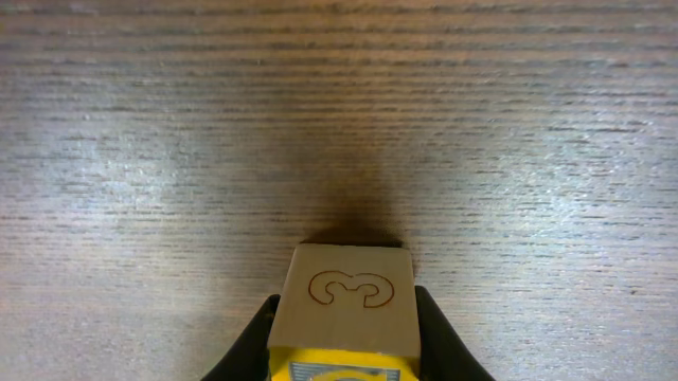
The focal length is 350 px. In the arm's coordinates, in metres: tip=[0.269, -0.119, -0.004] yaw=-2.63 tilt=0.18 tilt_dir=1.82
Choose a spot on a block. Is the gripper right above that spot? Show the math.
Block: at (344, 331)
Where the gripper would land: (338, 289)
Error right in the image ~ 0.003 m
Error up in the image ~ 0.020 m, after correcting for the viewing angle (in raw pixels, the point is below the landing spot)
Image right, in the arm's axes = (cos(yaw), sin(yaw)) = (cos(-2.63), sin(-2.63)) = (-0.872, -0.490)
Image up, in the arm's axes = (-sin(yaw), cos(yaw)) = (0.490, -0.872)
Move = error right * image right + error up * image up = 0.003 * (-0.872, -0.490) + 0.020 * (0.490, -0.872) = (0.007, -0.019) m
Goal = tip + move = (0.269, -0.119) + (0.007, -0.019) = (0.276, -0.138) m
Length of the move = sqrt(0.007**2 + (-0.019)**2) = 0.02025 m
Lined up (within 0.02 m)? 0.02025 >= 0.02, so no
